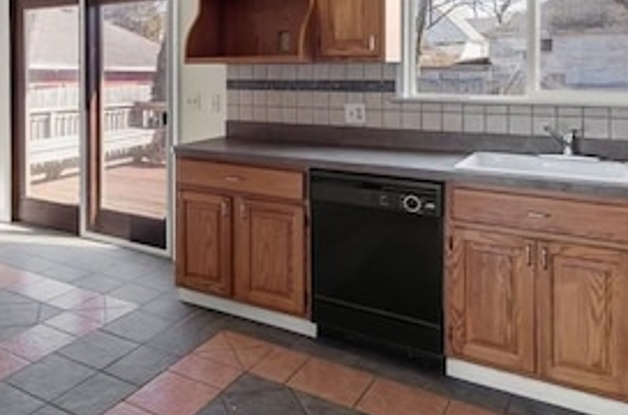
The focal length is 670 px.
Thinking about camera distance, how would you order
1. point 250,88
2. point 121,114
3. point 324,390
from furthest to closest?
point 121,114
point 250,88
point 324,390

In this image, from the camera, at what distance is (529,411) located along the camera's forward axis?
2.99 meters

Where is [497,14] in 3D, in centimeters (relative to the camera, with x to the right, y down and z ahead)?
(90, -100, 361)

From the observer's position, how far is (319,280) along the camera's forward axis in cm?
344

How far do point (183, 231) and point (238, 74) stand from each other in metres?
1.13

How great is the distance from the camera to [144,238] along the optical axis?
16.4 ft

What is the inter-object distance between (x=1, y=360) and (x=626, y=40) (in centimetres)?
326

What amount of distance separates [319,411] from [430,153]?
1.49 meters

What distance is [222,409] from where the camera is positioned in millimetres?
2760

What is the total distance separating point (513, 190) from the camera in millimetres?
2962

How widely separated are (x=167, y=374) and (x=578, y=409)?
1685 millimetres

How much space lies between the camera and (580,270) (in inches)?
114

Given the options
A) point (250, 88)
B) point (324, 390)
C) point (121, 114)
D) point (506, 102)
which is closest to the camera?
point (324, 390)

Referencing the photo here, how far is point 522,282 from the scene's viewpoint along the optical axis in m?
3.01

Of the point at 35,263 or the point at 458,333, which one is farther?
the point at 35,263

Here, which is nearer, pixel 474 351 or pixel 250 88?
pixel 474 351

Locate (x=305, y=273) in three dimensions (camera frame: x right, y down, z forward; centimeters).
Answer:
(-7, 32, 347)

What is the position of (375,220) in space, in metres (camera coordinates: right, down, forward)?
(0.26, 0.05, 3.25)

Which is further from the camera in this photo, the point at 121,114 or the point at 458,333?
the point at 121,114

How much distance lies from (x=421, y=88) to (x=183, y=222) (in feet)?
4.97

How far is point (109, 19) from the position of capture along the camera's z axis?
4947 millimetres

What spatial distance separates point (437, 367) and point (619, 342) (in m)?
0.74

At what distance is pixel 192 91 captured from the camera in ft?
14.8
